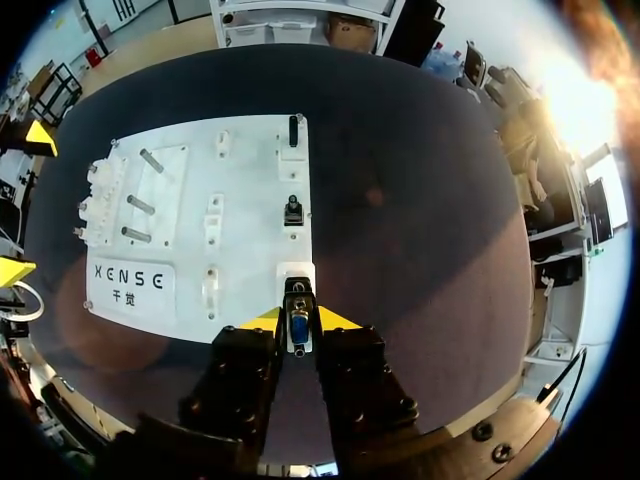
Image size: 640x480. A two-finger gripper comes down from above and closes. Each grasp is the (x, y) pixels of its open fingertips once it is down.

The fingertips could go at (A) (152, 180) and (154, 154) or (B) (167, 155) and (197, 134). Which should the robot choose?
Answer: A

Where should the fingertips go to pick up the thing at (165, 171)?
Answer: [[159, 184], [166, 145]]

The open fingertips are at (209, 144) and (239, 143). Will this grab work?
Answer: Yes

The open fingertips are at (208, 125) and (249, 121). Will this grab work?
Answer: No

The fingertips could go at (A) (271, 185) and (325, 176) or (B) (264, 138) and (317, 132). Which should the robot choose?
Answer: B

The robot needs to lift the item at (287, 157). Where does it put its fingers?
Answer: [[272, 139], [310, 134]]

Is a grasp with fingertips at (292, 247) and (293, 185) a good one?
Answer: Yes

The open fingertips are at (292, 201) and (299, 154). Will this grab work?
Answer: No

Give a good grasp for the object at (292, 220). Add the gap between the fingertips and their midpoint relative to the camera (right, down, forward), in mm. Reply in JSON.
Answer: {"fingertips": [[272, 213], [314, 216]], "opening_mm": 38, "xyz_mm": [-14, -18, 196]}

